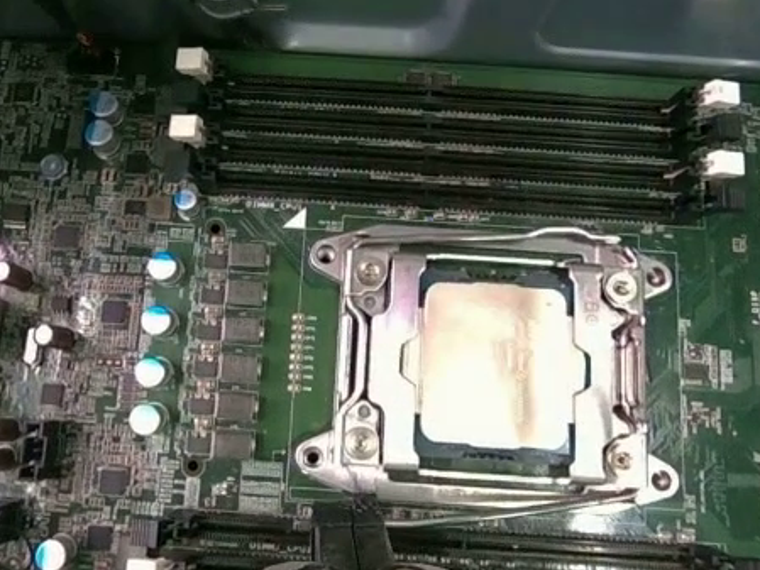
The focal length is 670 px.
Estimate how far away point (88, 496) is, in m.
0.180
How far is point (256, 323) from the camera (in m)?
0.182
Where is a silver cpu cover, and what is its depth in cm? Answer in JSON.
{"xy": [490, 384], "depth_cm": 17.7}
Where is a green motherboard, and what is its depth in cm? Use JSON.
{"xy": [748, 337], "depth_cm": 18.7}
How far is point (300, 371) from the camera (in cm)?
18.5
